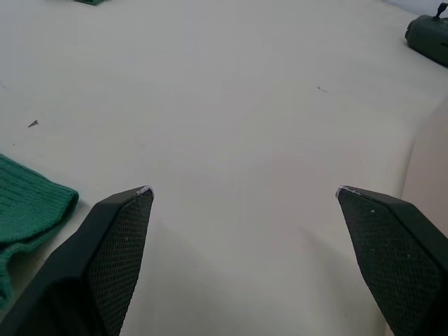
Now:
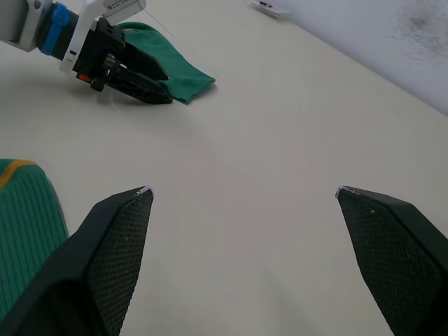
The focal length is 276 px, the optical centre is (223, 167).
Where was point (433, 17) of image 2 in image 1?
out of view
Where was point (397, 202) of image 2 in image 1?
on the gripper
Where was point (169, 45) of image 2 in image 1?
out of view
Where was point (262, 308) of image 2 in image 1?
[196, 139]
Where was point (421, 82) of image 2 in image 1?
out of view
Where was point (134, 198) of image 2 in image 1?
on the gripper
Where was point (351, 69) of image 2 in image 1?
out of view
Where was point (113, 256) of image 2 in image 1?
on the gripper
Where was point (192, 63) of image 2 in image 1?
out of view
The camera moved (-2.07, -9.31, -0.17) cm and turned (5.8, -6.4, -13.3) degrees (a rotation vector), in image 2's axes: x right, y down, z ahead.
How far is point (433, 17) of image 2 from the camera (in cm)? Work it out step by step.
In image 1: out of view, so can't triangulate
Depth by eye ≈ 50.2 cm
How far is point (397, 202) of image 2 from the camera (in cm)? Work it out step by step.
In image 1: it moves with the camera, so can't triangulate
Depth by eye ≈ 7.6 cm
